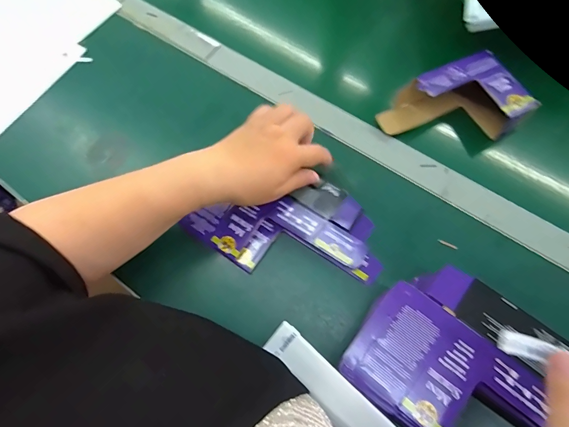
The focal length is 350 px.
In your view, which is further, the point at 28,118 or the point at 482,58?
the point at 28,118

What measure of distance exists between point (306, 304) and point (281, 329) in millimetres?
60

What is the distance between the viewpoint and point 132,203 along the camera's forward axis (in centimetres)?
32.7

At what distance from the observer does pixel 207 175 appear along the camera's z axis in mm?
326

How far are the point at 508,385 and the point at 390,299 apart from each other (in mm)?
115

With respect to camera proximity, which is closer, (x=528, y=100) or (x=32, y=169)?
(x=528, y=100)

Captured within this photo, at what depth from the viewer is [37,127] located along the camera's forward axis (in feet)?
1.62

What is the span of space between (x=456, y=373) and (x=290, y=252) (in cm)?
19.8

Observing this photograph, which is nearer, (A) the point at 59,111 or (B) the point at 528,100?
(B) the point at 528,100

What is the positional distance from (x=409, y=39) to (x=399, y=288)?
1.977 feet

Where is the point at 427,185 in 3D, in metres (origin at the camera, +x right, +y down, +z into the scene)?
(0.171, -0.034, 0.419)

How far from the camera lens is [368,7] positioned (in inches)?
28.78

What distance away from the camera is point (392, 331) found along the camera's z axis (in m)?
0.31

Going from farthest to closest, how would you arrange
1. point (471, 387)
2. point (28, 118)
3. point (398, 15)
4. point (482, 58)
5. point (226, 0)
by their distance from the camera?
1. point (226, 0)
2. point (398, 15)
3. point (28, 118)
4. point (482, 58)
5. point (471, 387)

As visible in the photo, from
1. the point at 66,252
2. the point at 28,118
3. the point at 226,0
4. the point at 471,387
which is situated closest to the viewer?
the point at 471,387

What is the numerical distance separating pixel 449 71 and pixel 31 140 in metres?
0.56

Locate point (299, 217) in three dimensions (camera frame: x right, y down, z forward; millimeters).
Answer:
(17, 4, 398)

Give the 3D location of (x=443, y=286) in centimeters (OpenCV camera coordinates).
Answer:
(14.8, 6.8, 32.7)

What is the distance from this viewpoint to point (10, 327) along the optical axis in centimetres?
17.7

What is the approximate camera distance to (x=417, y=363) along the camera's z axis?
0.30m

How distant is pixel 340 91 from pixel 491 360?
795 millimetres

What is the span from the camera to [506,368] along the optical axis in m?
0.30

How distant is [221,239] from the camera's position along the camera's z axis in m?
0.40
